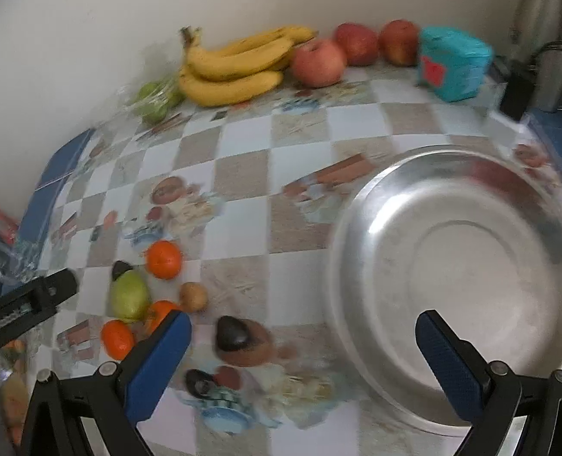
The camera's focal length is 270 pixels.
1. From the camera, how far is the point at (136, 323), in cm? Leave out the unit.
23.1
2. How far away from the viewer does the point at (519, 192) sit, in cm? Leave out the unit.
17.2
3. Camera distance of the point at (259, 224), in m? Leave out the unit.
0.249
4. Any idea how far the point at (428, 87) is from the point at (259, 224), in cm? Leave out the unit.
29.8
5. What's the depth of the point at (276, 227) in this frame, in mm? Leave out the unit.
243
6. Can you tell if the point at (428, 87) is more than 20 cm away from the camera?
Yes
